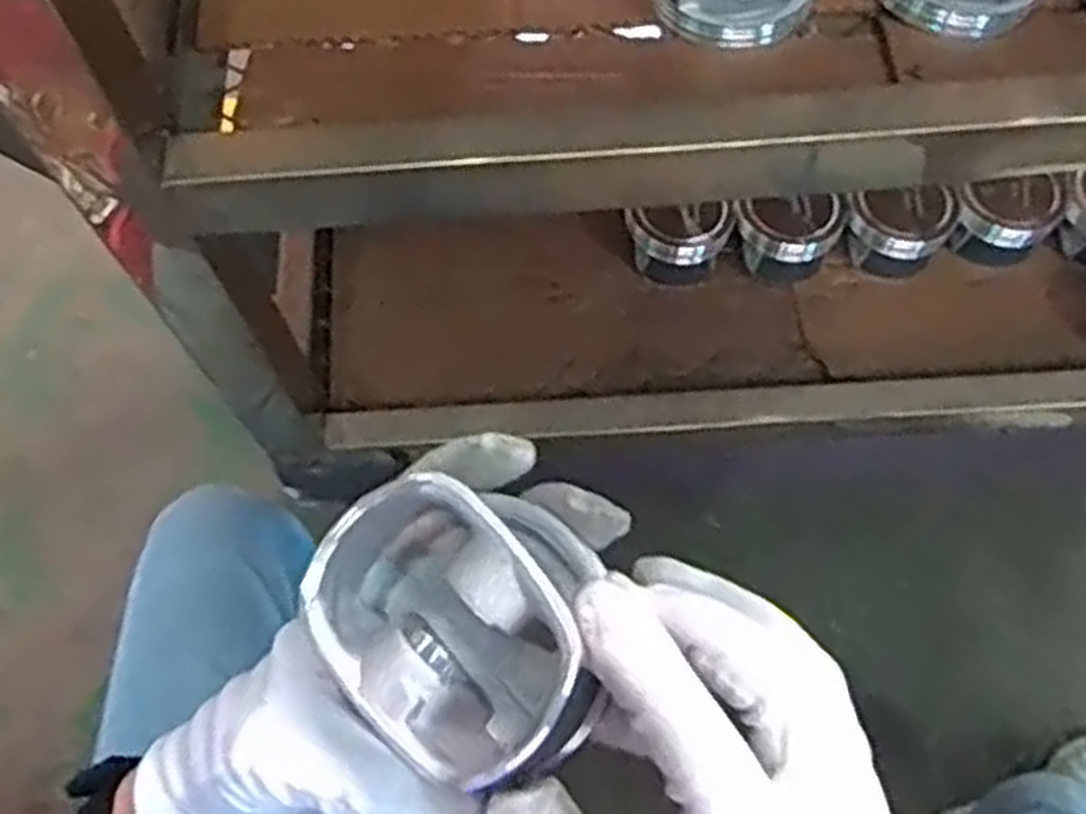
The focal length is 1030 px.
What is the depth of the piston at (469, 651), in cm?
27.0
